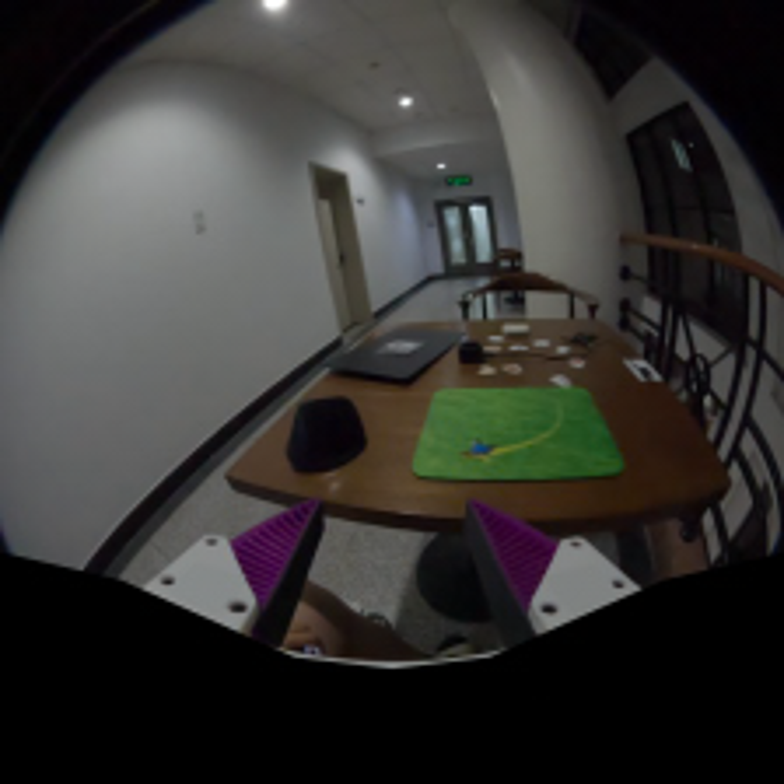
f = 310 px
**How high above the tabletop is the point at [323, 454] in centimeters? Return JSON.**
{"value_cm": 1.9}

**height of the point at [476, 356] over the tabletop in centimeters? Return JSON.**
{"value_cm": 1.6}

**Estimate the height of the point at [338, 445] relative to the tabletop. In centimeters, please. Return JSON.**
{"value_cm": 2.2}

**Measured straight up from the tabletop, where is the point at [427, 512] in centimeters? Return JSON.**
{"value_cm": 0.0}

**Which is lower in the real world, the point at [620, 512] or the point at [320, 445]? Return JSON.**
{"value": "point at [620, 512]"}

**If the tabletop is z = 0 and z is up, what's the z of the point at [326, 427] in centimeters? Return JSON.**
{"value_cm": 4.7}

